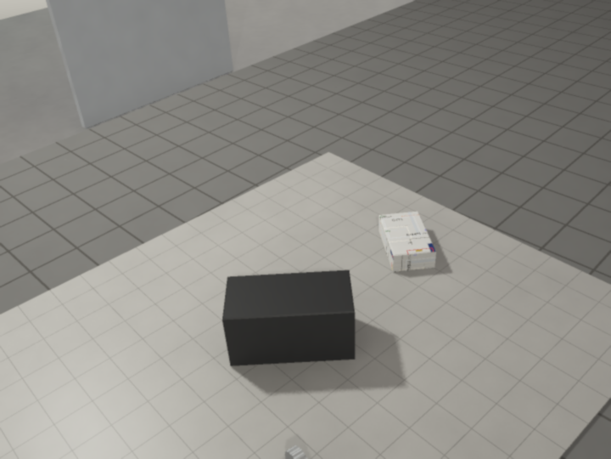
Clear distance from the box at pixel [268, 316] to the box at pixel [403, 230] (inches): 2.3
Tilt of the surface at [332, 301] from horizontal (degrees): 0
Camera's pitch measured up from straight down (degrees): 54
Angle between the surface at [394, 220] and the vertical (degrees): 90
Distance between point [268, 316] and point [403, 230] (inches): 6.1
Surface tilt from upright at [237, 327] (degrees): 0
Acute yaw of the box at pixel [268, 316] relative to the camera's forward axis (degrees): 89
